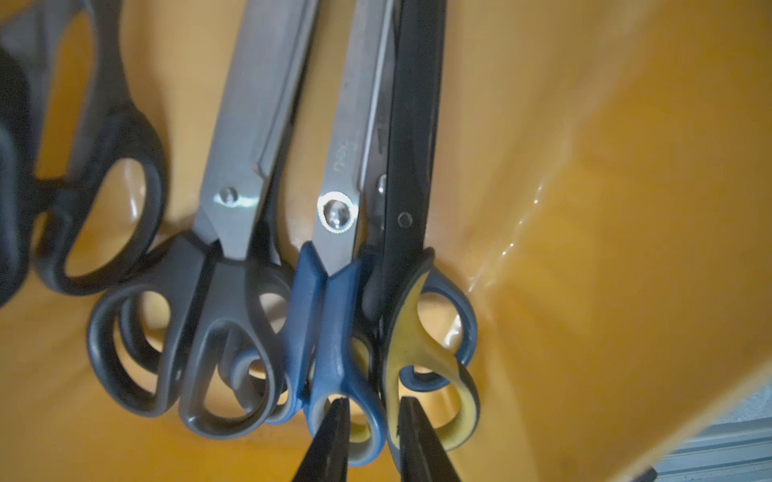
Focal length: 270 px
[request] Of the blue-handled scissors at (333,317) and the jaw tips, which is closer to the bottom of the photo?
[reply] the jaw tips
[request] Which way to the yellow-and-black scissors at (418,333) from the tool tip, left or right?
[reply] right
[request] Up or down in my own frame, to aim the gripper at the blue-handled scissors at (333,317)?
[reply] up
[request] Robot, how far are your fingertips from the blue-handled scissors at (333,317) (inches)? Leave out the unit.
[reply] 1.3
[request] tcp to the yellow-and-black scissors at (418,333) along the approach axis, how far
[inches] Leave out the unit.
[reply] 0.4
